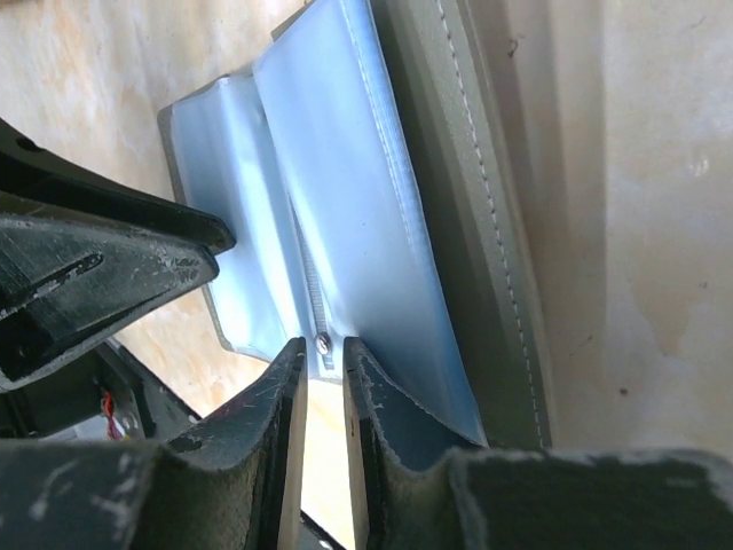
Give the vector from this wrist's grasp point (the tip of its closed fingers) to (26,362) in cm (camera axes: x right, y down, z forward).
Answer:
(-10.2, 0.8, 1.0)

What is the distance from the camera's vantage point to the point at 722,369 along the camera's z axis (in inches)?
3.27

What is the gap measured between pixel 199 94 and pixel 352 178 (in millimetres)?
83

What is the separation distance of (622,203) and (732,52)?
1.00 inches

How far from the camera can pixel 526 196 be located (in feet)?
0.323

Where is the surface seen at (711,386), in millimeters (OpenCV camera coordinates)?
(58, 19, 85)

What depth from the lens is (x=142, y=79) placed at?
0.207m

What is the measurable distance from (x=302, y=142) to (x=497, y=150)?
0.053 meters

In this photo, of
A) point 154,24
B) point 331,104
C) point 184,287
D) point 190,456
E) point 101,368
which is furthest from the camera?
point 101,368

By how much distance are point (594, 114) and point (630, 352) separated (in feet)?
0.142

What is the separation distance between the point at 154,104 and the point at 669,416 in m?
0.209

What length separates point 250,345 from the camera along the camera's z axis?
20.0 cm

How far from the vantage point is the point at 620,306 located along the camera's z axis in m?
0.092

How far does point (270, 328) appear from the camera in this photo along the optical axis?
0.592 feet

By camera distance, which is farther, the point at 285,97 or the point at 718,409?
the point at 285,97

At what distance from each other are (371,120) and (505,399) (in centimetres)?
6.7

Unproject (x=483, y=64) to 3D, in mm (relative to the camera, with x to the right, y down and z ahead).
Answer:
(22, -40, 95)

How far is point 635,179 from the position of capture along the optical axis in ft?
0.275

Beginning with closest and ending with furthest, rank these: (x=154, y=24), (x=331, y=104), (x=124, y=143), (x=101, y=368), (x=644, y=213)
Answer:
(x=644, y=213), (x=331, y=104), (x=154, y=24), (x=124, y=143), (x=101, y=368)

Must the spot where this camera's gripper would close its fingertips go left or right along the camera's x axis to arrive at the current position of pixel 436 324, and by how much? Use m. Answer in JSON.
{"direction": "right", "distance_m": 0.027}

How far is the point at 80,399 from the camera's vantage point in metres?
0.389

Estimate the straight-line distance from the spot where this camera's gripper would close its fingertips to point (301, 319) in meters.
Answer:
0.015

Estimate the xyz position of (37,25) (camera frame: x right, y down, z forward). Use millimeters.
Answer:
(-202, -153, 292)

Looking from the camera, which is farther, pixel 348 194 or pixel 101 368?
pixel 101 368

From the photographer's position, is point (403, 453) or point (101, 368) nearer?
point (403, 453)

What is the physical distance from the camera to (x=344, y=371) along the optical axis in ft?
0.435

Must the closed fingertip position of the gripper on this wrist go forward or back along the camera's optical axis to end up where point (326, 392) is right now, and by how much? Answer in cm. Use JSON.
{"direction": "forward", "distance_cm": 2.5}
